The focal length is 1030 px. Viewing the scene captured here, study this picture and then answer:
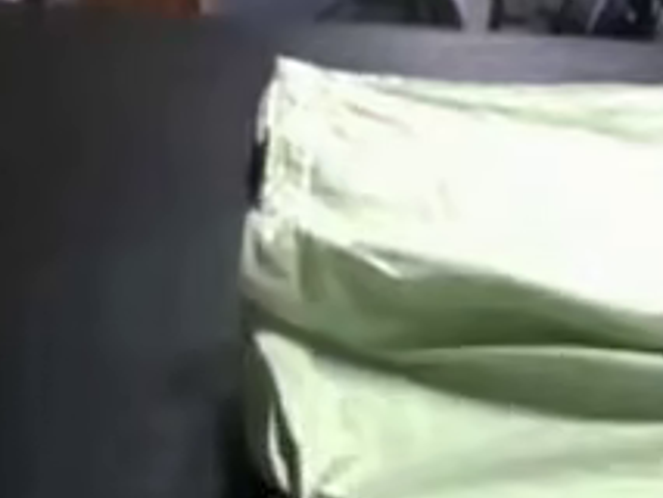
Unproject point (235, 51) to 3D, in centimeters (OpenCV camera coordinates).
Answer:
(-5.0, -10.0, 52.0)

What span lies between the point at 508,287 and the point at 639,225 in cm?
10.3

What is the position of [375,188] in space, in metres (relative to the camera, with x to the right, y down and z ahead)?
(0.015, -0.021, 0.367)

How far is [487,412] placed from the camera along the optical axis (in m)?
0.275

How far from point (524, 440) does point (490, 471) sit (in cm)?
1.4

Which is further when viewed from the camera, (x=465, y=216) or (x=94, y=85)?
(x=94, y=85)

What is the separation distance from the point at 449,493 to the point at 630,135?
0.234 m

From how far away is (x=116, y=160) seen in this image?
0.398 m

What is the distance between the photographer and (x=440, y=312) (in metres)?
0.279

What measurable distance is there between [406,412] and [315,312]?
3.7 centimetres

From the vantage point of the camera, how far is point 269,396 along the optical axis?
0.874 feet

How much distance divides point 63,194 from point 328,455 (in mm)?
161

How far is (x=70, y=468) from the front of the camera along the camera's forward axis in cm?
24.3

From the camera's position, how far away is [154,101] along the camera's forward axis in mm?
457

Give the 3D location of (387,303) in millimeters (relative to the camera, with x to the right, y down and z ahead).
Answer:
(15, 15, 282)

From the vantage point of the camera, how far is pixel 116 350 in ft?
0.944

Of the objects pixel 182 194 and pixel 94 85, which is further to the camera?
pixel 94 85

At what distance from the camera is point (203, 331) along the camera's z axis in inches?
11.80

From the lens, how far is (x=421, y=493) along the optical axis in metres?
0.263

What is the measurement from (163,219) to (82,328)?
0.240 feet
